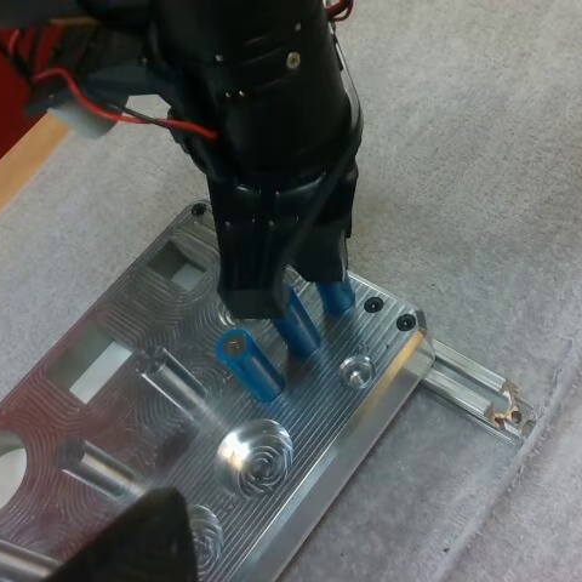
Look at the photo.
Q: A speaker who always confuses left and right asks for 'the left one' of the screw at (374, 303) and the blue cylinder at (239, 351) in this picture. Which do they actually want, the blue cylinder at (239, 351) or the screw at (374, 303)?
[A] the blue cylinder [B] the screw
A: B
Q: Would a coin placed midway between the screw at (374, 303) and the blue cylinder at (239, 351) be on the right of the blue cylinder at (239, 351) in the photo?
[A] no [B] yes
A: B
